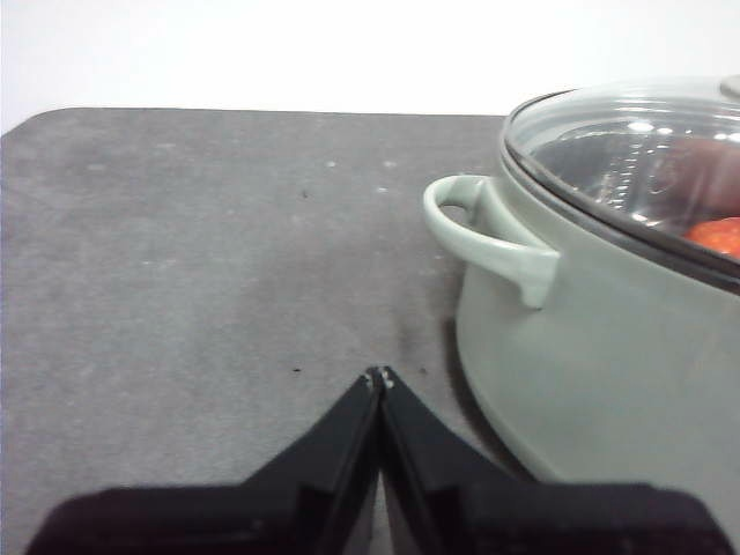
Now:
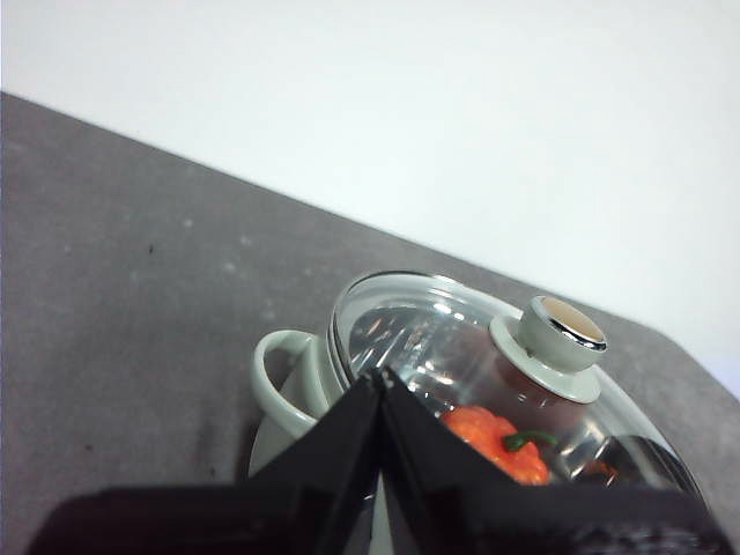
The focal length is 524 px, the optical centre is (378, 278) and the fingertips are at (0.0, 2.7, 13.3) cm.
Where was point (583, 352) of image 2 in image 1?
out of view
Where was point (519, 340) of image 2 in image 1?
out of view
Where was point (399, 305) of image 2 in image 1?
[582, 135]
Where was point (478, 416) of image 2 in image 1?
[731, 224]
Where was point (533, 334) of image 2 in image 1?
out of view
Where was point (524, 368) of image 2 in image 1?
out of view
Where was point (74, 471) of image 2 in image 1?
[289, 392]
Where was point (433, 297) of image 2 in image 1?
[624, 116]
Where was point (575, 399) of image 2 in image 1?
out of view
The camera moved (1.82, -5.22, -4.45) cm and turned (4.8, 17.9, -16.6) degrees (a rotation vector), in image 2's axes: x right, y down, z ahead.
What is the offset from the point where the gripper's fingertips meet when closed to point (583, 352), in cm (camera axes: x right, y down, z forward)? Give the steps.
Same point in image 1: out of view, so can't triangulate
Depth by eye ≈ 27.0 cm
Right of the camera = (x − centre x) × depth / focal length = (583 − 378) × 27.0 / 524 = 10.6 cm
Down from the camera = (y − centre y) × depth / focal length = (352 − 278) × 27.0 / 524 = 3.8 cm
Offset = (right, down, depth) − fingertips = (10.6, 3.8, 27.0) − (0.0, 2.7, 13.3) = (10.6, 1.1, 13.7) cm
If I closed now, would that point be between the fingertips? no
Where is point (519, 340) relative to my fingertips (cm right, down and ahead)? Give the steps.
Same point in image 1: out of view, so can't triangulate
Depth by eye ≈ 28.7 cm
Right of the camera = (x − centre x) × depth / focal length = (519 − 378) × 28.7 / 524 = 7.7 cm
Down from the camera = (y − centre y) × depth / focal length = (340 − 278) × 28.7 / 524 = 3.4 cm
Offset = (right, down, depth) − fingertips = (7.7, 3.4, 28.7) − (0.0, 2.7, 13.3) = (7.7, 0.7, 15.4) cm
If I closed now, would that point be between the fingertips? no
